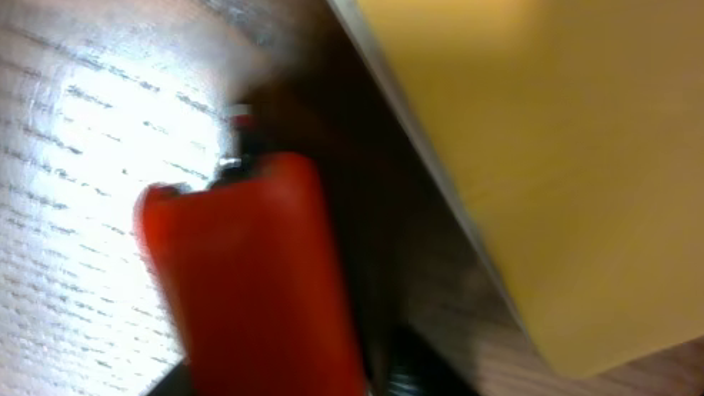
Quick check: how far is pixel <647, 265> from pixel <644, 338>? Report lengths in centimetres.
1.4 centimetres
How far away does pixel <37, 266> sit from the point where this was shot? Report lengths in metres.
0.087 metres
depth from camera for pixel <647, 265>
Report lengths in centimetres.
6.9 centimetres
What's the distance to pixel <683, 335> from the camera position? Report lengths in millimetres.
76 millimetres
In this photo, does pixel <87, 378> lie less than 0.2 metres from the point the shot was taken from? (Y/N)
Y
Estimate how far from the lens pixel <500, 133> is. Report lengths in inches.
2.3 inches
